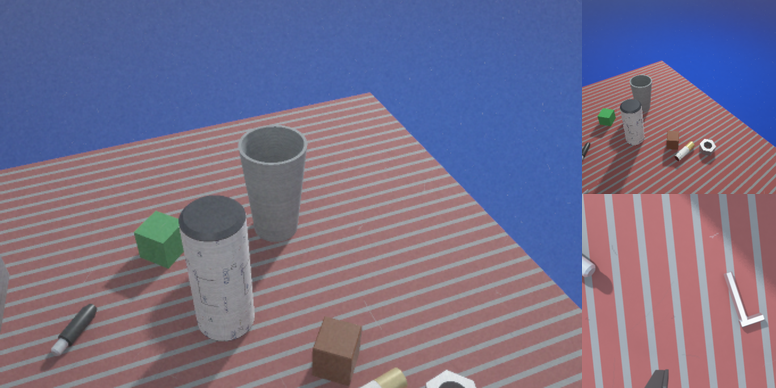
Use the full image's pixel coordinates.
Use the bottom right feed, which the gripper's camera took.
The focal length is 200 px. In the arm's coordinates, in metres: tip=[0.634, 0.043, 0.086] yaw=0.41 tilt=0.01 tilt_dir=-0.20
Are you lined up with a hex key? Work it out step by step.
Hex key: at (739, 304)
Spot straight below the gripper: (729, 362)
Gap right in the image ≈ 0.005 m
Gap up in the image ≈ 0.039 m
Image right, in the arm's axes = (cos(yaw), sin(yaw)) = (cos(0.41), sin(0.41)) = (0.917, 0.399)
Image up, in the arm's axes = (-sin(yaw), cos(yaw)) = (-0.399, 0.917)
Move = gap right × image right + gap up × image up = 0.005 × (0.917, 0.399) + 0.039 × (-0.399, 0.917) = (-0.011, 0.038) m
Goal = tip + move = (0.634, 0.043) + (-0.011, 0.038) = (0.623, 0.081) m
Length of the move = √((-0.011)² + 0.038²) = 0.040 m
Lined up (within 0.02 m)? 0.040 ≥ 0.02, so no
